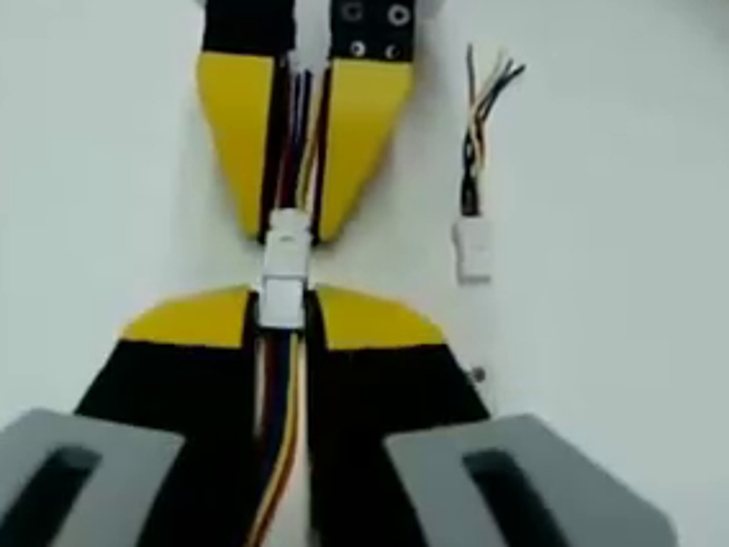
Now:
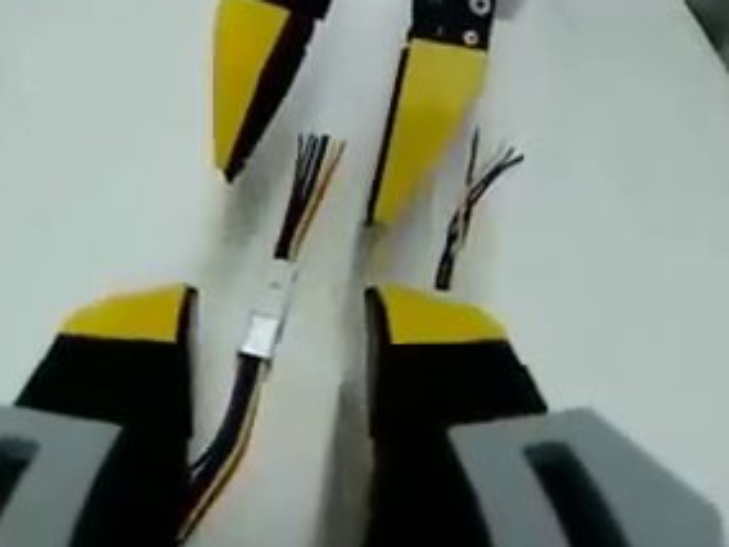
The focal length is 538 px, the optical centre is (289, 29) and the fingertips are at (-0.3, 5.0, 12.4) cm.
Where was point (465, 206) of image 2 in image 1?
[475, 125]
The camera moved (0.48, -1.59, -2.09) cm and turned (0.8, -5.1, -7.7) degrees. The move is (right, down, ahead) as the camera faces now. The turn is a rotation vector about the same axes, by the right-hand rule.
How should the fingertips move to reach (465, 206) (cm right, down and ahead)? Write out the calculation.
Same point in image 1: (475, 125)
Lens distortion: too large to triangulate
Depth ≈ 18.3 cm
Right of the camera ≈ 6.5 cm
Down from the camera ≈ 6.5 cm
Offset = (right, down, depth) − fingertips = (6.5, 6.5, 18.3) − (-0.3, 5.0, 12.4) = (6.8, 1.5, 5.9) cm
Would the fingertips close on that exact spot? no
